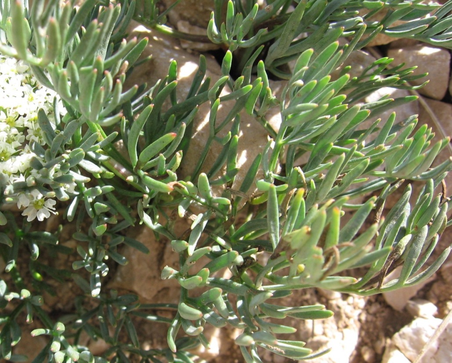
Question: How wide must the gripper open to fit around the small white flower at (39,207) in cm?
Answer: 1

Question: What is the direct line distance between the small white flower at (39,207) and the rough stone at (202,117) in cm?
Answer: 7

